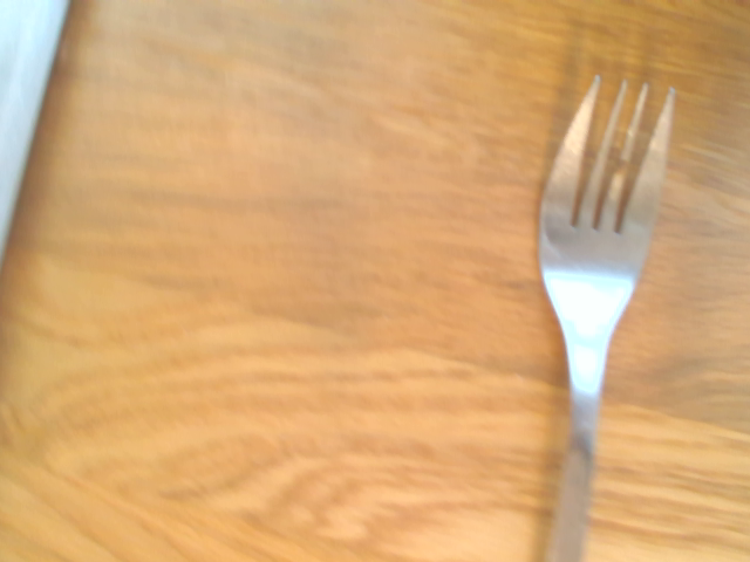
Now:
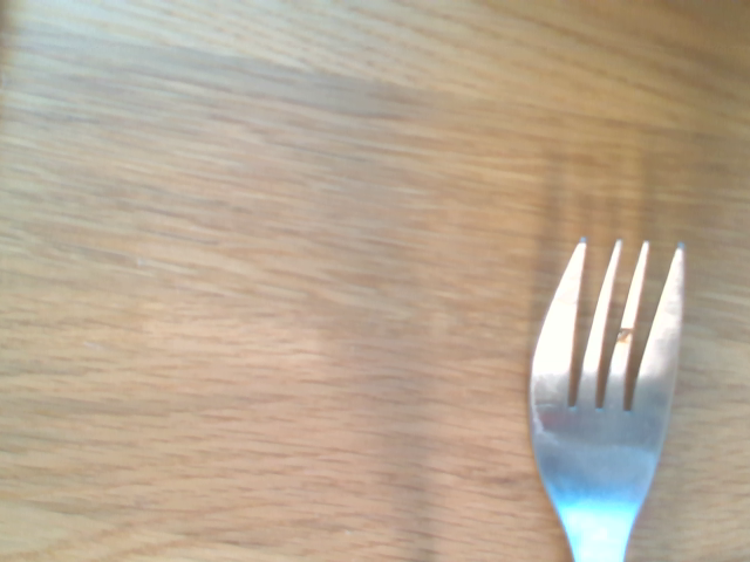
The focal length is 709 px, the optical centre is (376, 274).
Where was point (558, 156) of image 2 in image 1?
[579, 23]
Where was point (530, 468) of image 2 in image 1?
[535, 277]
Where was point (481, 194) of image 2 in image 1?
[514, 49]
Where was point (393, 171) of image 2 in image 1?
[444, 22]
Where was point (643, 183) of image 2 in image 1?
[644, 52]
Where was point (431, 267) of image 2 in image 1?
[468, 106]
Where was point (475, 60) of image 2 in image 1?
out of view
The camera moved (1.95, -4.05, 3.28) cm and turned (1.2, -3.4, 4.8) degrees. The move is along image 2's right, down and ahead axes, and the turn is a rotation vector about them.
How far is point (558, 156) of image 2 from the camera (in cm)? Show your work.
Same point in image 1: (579, 23)
Lens distortion: small
Corrected for the turn = (579, 23) rotated by (-1.2, 3.4, -4.8) degrees = (602, 17)
Shift in y = 17 - 156 = -139 px
Pixels from centre = 17 - 274 = -257 px
Depth = (focal length * move down - pixels from centre * move ahead) / shift = (709 * (-4.05) - (-257) * 3.28) / (-139) = (-2871.45 - (-842.96)) / (-139) = -2028.49 / (-139) = 14.6 cm
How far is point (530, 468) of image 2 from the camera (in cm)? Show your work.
Same point in image 1: (535, 277)
Lens distortion: small
Corrected for the turn = (535, 277) rotated by (-1.2, 3.4, -4.8) degrees = (580, 277)
Shift in y = 277 - 468 = -191 px
Pixels from centre = 277 - 274 = 3 px
Depth = (focal length * move down - pixels from centre * move ahead) / shift = (709 * (-4.05) - 3 * 3.28) / (-191) = (-2871.45 - 9.84) / (-191) = -2881.29 / (-191) = 15.1 cm
